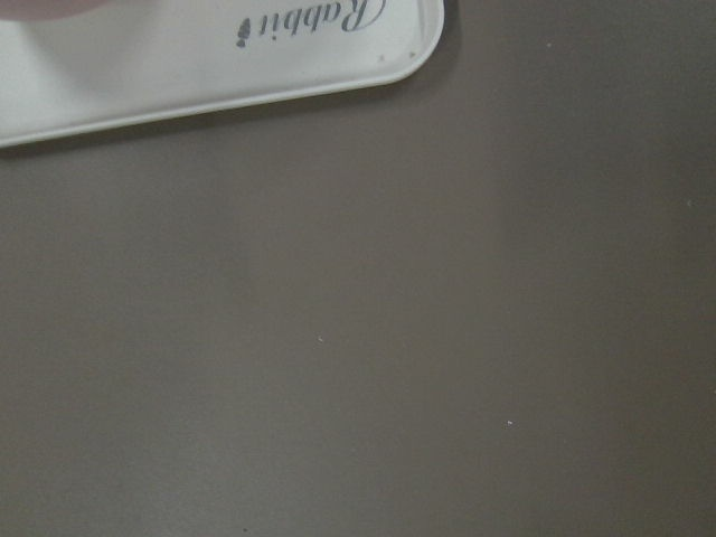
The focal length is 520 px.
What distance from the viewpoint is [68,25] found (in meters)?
0.311

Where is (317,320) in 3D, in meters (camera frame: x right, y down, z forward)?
(-0.024, 0.028, 0.300)

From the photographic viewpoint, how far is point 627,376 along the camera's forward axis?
0.281 metres

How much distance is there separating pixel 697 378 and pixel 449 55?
220 millimetres

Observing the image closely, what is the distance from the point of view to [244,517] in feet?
1.006

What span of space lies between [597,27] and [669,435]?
0.223 m

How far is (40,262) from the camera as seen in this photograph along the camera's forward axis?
318 millimetres

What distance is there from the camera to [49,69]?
312 mm

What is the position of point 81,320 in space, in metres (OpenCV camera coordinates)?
(-0.169, 0.030, 0.316)

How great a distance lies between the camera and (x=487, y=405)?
0.950 feet

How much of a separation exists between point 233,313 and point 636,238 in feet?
0.746

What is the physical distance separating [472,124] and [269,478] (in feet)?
0.765

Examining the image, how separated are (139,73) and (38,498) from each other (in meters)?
0.268

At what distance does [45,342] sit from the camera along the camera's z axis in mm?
319

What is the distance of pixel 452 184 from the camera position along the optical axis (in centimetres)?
28.9

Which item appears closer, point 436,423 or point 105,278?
point 436,423

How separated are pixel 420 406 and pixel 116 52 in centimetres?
27.2

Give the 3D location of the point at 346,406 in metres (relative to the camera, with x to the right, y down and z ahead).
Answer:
(-0.007, 0.078, 0.299)

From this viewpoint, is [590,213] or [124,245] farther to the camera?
[124,245]

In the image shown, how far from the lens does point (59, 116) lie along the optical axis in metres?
0.311
